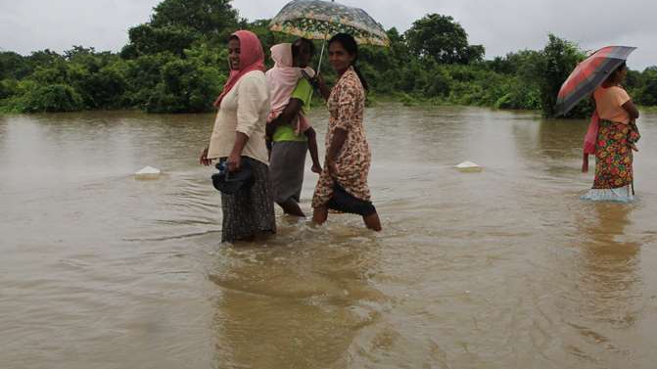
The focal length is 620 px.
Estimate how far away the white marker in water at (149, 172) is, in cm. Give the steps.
Endpoints: (133, 174), (161, 172)
Real size ≈ 38.1 cm
Size in the image = √((161 − 133)² + (174 − 172)²) = 28 px
Depth = focal length × real size ÷ size in the image = 620 × 38.1 ÷ 28 = 843.6 cm
